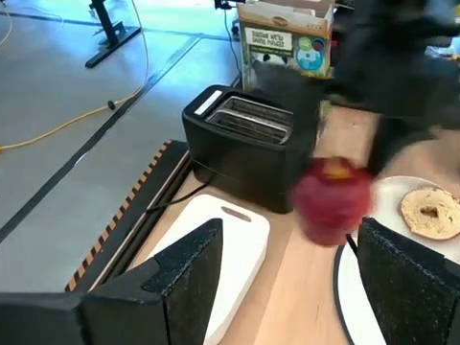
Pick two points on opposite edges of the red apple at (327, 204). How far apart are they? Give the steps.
Actual size ≈ 7.5 cm
Edge pixels: (306, 234), (354, 167)
Apparent size = √((354 - 306)² + (234 - 167)²) = 82 px
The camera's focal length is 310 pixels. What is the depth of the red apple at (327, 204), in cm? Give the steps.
Distance = focal length · actual size / apparent size = 310 · 7.5 / 82 = 28.4 cm
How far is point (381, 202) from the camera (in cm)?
56.7
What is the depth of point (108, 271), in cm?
50.5
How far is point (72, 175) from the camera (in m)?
1.794
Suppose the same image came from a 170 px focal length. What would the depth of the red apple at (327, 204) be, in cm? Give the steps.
Distance = focal length · actual size / apparent size = 170 · 7.5 / 82 = 15.5 cm
